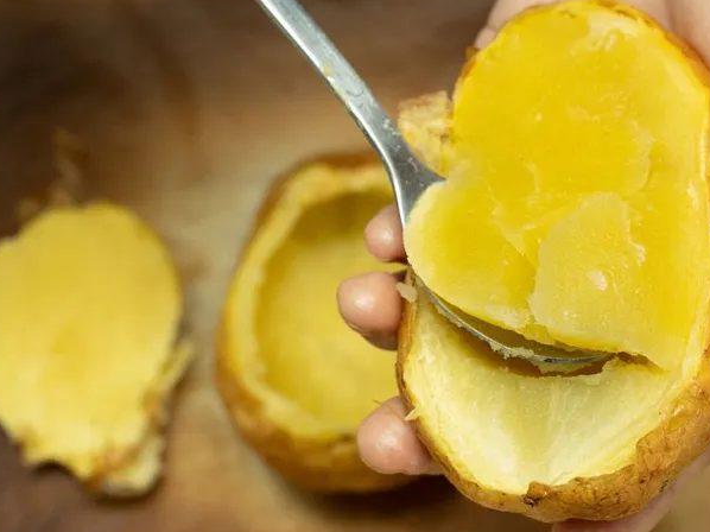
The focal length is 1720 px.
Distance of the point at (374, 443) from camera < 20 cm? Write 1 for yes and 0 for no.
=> 0
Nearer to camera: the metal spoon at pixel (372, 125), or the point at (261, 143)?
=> The metal spoon at pixel (372, 125), I think.
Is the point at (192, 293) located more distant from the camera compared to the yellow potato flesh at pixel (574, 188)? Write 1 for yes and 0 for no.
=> 1
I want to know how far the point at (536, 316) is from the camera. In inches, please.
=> Looks like 12.4 in.
